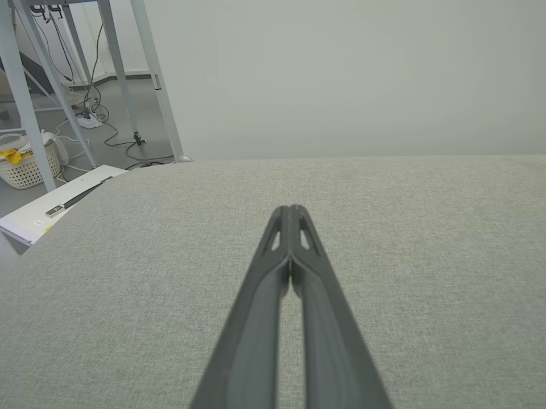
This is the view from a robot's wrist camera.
<question>Find the distance between the point at (32, 221) and the camera. No need to be exact.</question>
<answer>approx. 63cm</answer>
<question>Between the basket @ (21, 165) and the point at (34, 237), how far is it? No need to be exact.</question>
<answer>approx. 62cm</answer>
<question>For this photo, is the basket @ (21, 165) or the point at (27, 104) closer to the camera?</question>
<answer>the point at (27, 104)</answer>
<question>The point at (51, 113) nearer to the lens than the point at (513, 385)?</question>
<answer>no</answer>
